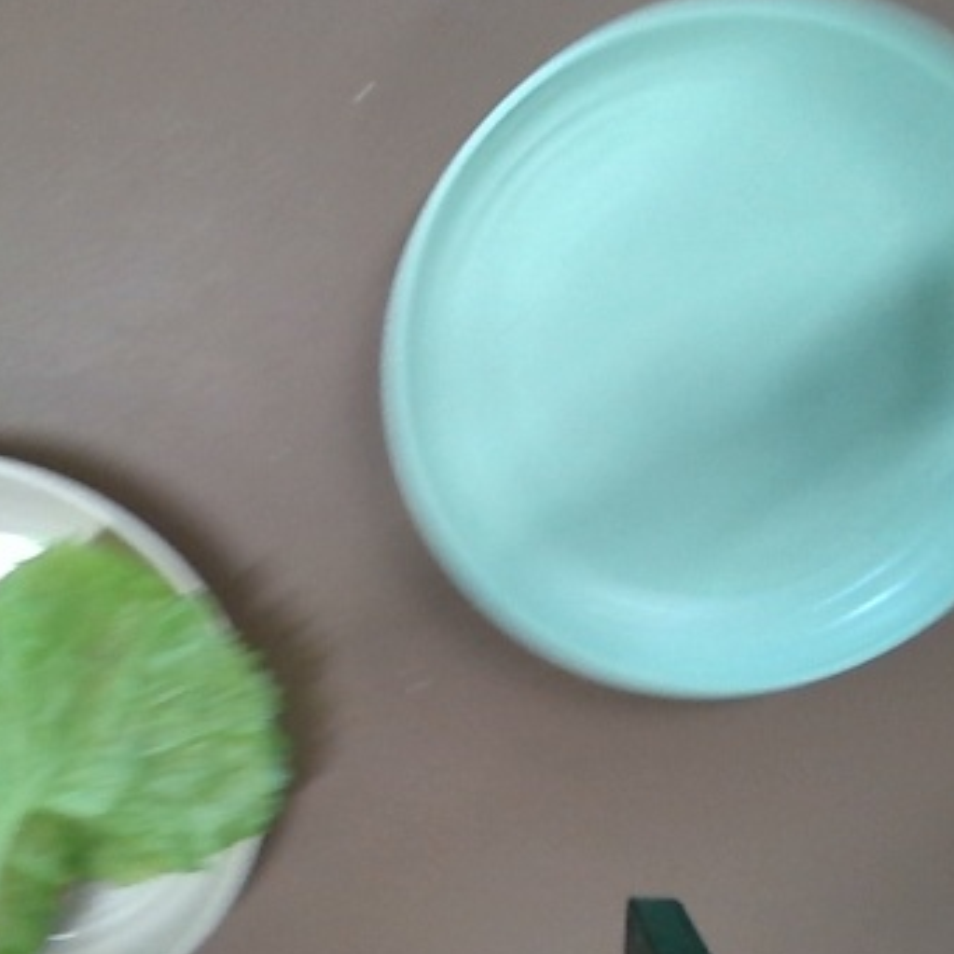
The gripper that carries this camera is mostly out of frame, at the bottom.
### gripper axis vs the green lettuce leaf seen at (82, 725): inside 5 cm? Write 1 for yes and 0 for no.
0

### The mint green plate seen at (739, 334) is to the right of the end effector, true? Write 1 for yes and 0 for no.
1

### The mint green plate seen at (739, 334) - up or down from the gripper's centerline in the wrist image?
up

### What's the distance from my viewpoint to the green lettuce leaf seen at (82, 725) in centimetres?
32.8

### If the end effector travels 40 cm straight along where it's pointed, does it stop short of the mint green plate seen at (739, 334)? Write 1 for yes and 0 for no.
0

